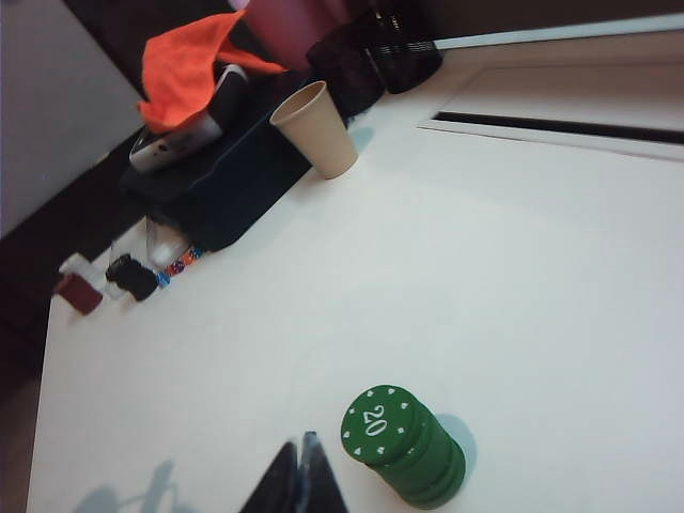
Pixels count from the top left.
Q1. Of the surface at (182, 370) and the paper cup seen at (317, 128), which is a longer way from the camera? Format: JSON
A1. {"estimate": "paper cup seen at (317, 128)"}

Q2. Give me the range from the camera to the surface at (573, 172). (in cm) Format: JSON
A2. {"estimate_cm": 35.9}

Q3. Determine whether the surface at (355, 188) or the surface at (60, 168) is closer to the camera. Format: JSON
A3. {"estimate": "surface at (355, 188)"}

Q4. Checking: how far is the surface at (407, 482) from my camera right now? (in cm) Format: JSON
A4. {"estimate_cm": 22.6}

Q5. Where along the depth axis is the surface at (279, 431), counting from the camera? (in cm) Format: JSON
A5. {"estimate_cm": 33.7}

Q6. What is the distance between the camera and the surface at (58, 454)? (in cm) Format: JSON
A6. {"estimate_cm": 47.6}

